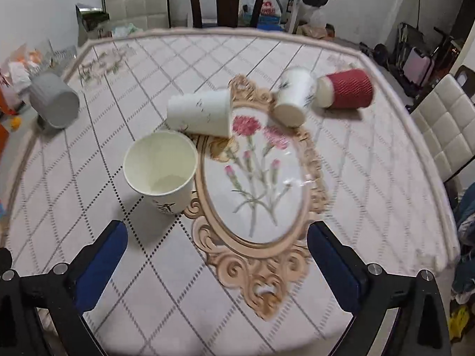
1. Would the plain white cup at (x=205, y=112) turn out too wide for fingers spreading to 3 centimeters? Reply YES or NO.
YES
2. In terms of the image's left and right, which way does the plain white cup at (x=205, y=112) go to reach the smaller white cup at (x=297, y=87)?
right
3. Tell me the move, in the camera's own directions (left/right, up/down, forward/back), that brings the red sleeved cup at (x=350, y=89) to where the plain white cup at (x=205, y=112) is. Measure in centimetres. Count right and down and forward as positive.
-26.3, +6.9, -5.1
